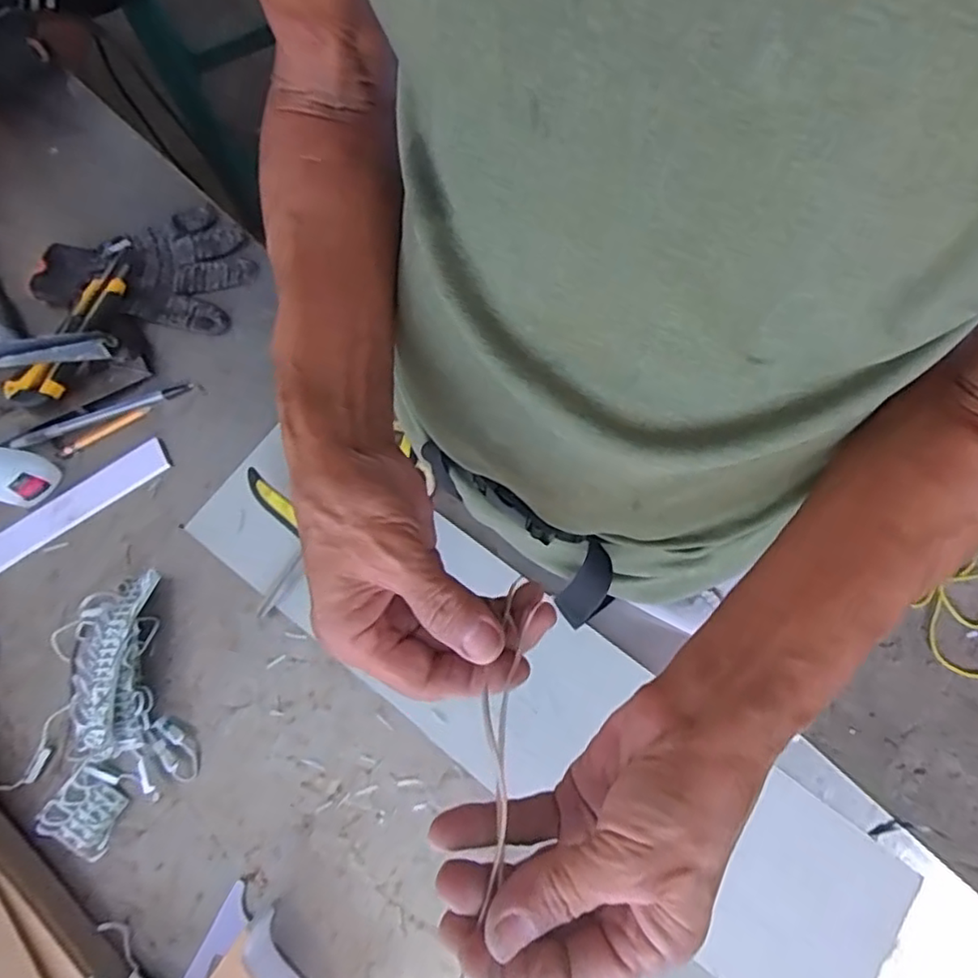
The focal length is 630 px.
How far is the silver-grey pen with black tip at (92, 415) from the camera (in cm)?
55.5
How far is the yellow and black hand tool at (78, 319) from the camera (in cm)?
57.0
